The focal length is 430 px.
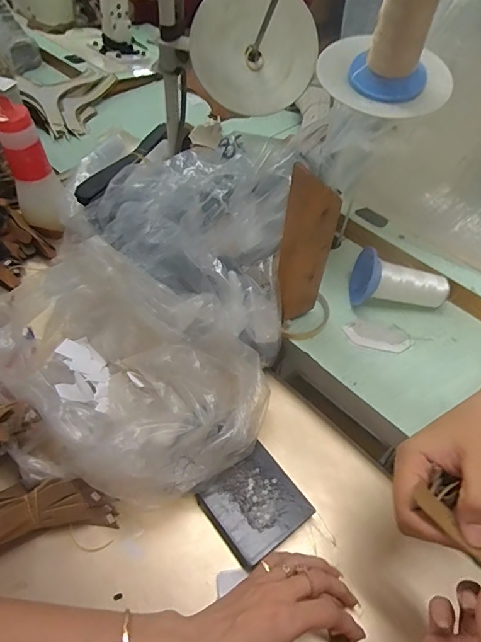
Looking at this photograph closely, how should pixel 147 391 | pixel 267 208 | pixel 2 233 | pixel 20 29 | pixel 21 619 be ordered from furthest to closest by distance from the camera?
pixel 20 29
pixel 2 233
pixel 267 208
pixel 147 391
pixel 21 619

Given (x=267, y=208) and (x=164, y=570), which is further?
(x=267, y=208)

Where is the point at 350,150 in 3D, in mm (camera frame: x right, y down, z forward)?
(146, -225, 570)

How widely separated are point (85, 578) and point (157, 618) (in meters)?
0.088

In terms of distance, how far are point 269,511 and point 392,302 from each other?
0.943 feet

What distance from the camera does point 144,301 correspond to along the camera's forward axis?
0.425m

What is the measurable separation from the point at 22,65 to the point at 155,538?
914mm

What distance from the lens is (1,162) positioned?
638 mm

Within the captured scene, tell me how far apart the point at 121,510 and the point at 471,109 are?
581 mm

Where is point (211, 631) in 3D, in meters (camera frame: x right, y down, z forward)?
(-0.022, 0.228, 0.308)

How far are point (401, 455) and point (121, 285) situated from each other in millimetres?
295

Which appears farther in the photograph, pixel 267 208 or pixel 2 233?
pixel 2 233

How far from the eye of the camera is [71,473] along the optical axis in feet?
1.296

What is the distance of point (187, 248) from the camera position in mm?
433

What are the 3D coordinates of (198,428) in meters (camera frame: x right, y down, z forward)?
(-0.038, 0.097, 0.383)

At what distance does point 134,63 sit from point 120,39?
0.073 meters

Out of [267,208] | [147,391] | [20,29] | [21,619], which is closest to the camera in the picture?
[21,619]

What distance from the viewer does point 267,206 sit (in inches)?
18.85

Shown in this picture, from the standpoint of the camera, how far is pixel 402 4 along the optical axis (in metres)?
0.344

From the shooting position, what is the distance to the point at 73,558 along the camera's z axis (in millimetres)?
382

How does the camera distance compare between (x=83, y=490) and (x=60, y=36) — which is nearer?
(x=83, y=490)

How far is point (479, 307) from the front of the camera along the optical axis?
52.7 centimetres

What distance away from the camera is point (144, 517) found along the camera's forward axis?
406 mm
